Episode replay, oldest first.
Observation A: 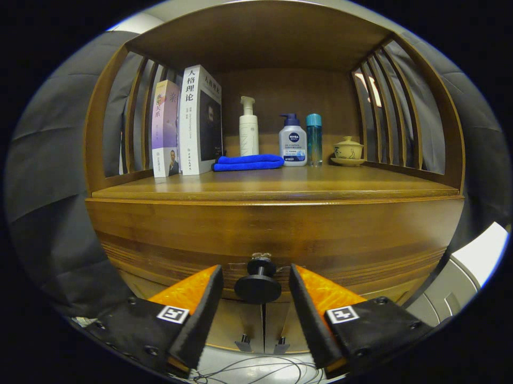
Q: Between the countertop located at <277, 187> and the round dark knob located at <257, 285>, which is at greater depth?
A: The countertop.
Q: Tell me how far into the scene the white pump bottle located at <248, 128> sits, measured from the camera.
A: 359 mm.
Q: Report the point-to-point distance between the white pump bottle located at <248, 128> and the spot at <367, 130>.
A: 322 mm.
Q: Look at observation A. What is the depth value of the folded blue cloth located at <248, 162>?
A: 325 mm.
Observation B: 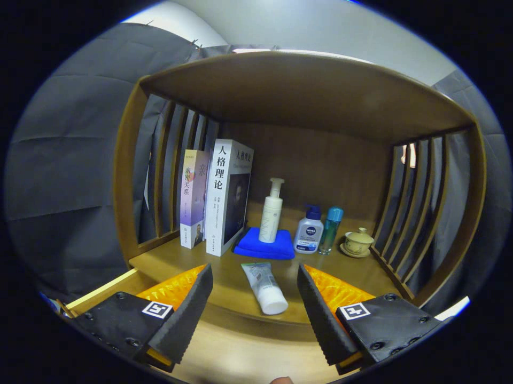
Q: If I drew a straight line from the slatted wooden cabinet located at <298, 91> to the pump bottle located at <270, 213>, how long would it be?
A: 297 mm.
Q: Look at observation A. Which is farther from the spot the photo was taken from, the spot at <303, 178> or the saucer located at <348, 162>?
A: The saucer located at <348, 162>.
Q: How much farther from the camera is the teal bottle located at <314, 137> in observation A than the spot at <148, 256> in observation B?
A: 78 mm.
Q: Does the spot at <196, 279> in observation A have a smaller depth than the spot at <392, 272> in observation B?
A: Yes.
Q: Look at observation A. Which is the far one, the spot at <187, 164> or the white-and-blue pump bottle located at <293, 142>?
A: The white-and-blue pump bottle located at <293, 142>.
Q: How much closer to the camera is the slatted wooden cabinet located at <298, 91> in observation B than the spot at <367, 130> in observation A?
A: 143 mm.
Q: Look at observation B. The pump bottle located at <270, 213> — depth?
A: 397 mm.
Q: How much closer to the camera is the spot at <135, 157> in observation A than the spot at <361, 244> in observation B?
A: 54 mm.
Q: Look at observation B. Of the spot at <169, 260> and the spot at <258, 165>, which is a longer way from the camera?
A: The spot at <258, 165>.
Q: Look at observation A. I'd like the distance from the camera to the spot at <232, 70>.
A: 409 mm.
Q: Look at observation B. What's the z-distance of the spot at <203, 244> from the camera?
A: 381 mm.
